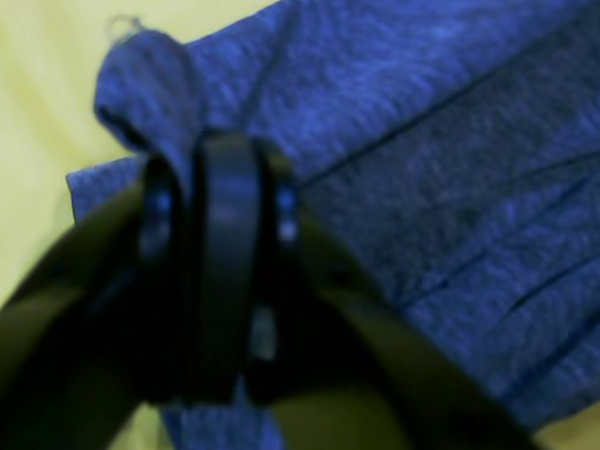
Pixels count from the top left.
### What distance is point 272,103 from the camera at? I need it in cm. Leave out the unit.
19.4

### Tell me how far into the scene point 400,248 sits, measured from the camera. I need it in cm. Leave out the unit.
20.8

### Compute the depth of point 509,204 in camera coordinates. I need it in cm. Leave out the unit.
23.3

### What is the distance between the camera and point 224,40? I need it in cm. Leave out the unit.
19.9

